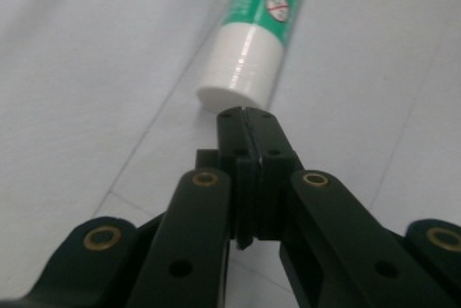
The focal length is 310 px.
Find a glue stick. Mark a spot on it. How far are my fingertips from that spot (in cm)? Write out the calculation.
Where the fingertips would meet: at (235, 150), depth ≈ 10.8 cm
Glue stick: at (252, 38), depth ≈ 11.7 cm
Forward = object depth - fingertip depth = 11.7 - 10.8 = 0.9 cm
Right of the fingertips ≈ 0.7 cm
Down from the fingertips ≈ -4.3 cm
Total distance = √(forward² + right² + down²) = √(0.9² + 0.7² + (-4.3)²) = 4.4 cm
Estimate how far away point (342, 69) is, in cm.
13.2
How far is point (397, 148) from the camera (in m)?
0.13
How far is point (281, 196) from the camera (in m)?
0.08
